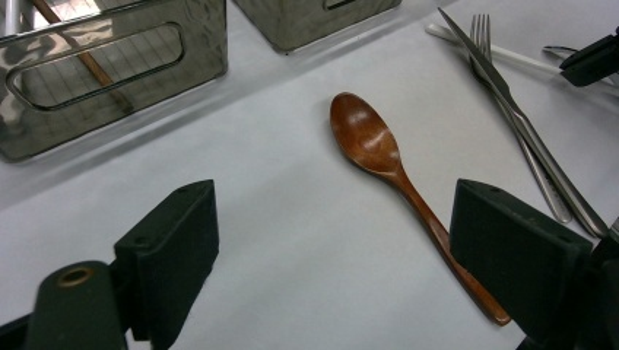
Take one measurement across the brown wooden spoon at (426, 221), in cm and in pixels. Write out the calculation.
True span ~ 18.2 cm
Opposite edges: (333, 97), (503, 324)
Apparent span = sqrt((503 - 333)**2 + (324 - 97)**2) = 284 px
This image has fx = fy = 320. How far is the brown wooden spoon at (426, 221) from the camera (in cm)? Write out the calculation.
Distance = focal length * true span / apparent span = 320 * 18.2 / 284 = 20.5 cm
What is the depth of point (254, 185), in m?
0.207
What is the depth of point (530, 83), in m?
0.301
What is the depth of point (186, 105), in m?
0.221
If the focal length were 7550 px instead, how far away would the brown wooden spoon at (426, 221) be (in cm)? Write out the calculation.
Distance = focal length * true span / apparent span = 7550 * 18.2 / 284 = 483.8 cm
